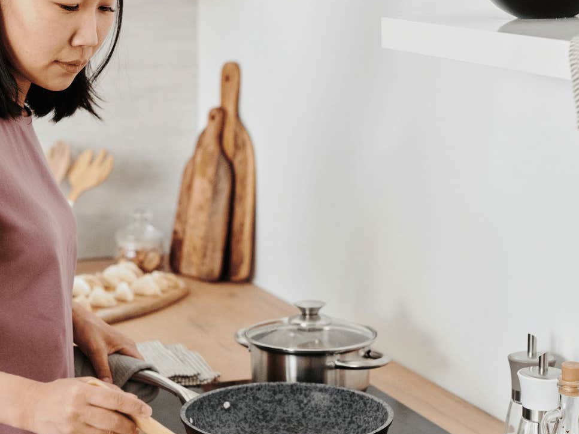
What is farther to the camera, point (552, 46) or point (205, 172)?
point (205, 172)

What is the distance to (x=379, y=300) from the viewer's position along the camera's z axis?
1.94m

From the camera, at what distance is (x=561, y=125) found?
1458mm

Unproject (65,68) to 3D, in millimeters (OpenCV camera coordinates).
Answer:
(-260, -172, 1239)

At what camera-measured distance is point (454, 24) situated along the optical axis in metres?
1.21

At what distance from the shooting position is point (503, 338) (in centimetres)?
161

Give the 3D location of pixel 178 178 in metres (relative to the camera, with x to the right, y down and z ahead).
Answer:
(-0.27, -0.10, 2.65)

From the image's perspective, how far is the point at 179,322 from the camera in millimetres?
2123

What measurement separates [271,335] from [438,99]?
17.9 inches

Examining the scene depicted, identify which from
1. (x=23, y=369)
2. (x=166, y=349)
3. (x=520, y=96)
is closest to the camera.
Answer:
(x=23, y=369)

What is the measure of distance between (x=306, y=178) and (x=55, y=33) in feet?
3.33

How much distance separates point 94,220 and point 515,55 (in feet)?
5.42

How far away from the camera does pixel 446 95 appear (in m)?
1.70

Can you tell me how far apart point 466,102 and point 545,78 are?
20 cm

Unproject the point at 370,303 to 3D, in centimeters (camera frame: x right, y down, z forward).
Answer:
(14, 15, 196)

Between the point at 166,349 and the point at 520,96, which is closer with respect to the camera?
the point at 520,96

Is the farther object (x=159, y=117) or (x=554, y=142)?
(x=159, y=117)

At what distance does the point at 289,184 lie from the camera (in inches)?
88.0

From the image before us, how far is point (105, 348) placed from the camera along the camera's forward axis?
5.25 ft

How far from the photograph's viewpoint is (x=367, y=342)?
1.65 metres

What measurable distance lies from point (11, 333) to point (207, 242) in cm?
117

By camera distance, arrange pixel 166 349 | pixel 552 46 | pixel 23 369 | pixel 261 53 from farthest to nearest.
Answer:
1. pixel 261 53
2. pixel 166 349
3. pixel 23 369
4. pixel 552 46

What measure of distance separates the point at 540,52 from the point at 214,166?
55.5 inches
